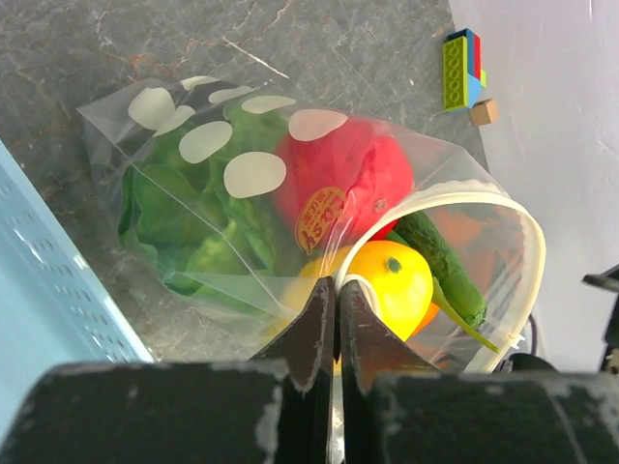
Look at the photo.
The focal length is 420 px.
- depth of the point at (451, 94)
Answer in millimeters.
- 560 millimeters
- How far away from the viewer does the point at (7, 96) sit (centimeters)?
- 25.7 centimeters
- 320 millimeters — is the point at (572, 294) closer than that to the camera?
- No
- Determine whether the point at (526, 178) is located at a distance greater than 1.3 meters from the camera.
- No
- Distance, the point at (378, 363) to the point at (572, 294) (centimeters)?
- 75.7 centimeters
